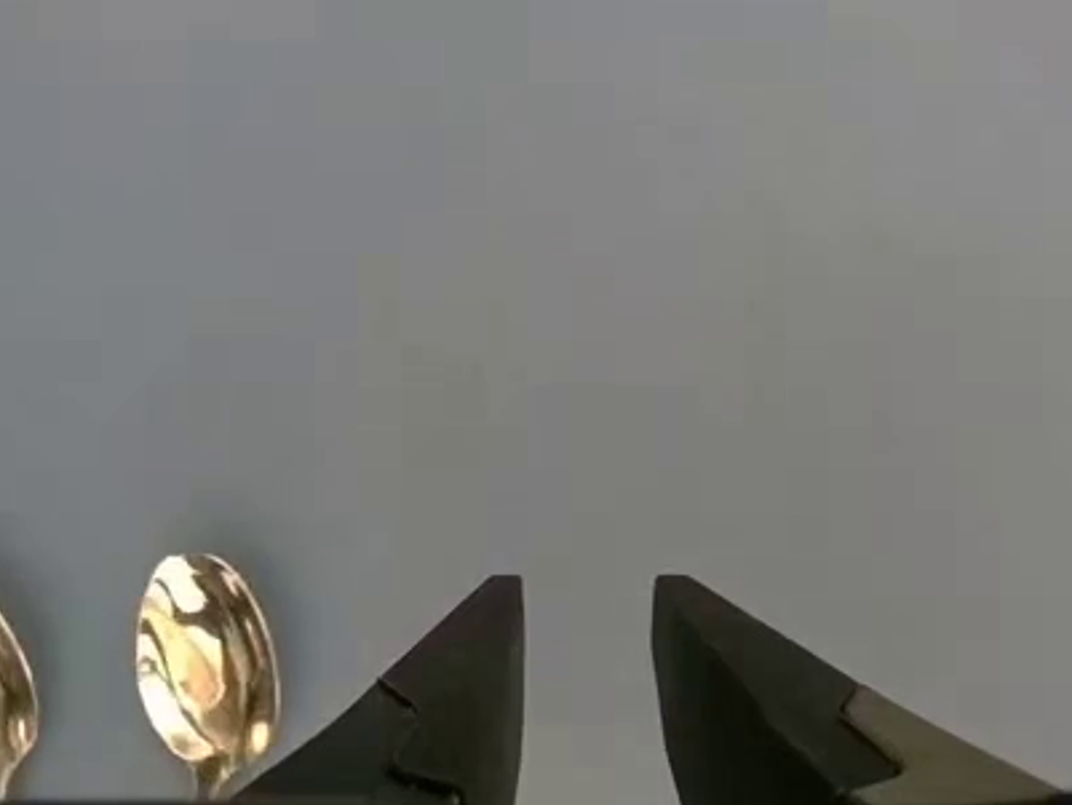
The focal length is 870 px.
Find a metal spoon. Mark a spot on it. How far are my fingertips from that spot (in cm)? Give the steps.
Where the fingertips would meet: at (614, 624), depth ≈ 10.9 cm
Metal spoon: at (204, 643), depth ≈ 19.3 cm
Ahead = object depth - fingertip depth = 19.3 - 10.9 = 8.4 cm
Right of the fingertips ≈ -8.3 cm
Down from the fingertips ≈ 1.9 cm
Straight-line distance = √(ahead² + right² + down²) = √(8.4² + (-8.3)² + 1.9²) = 12.0 cm
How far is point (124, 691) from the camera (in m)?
0.225
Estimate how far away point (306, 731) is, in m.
0.215
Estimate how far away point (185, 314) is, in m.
0.222
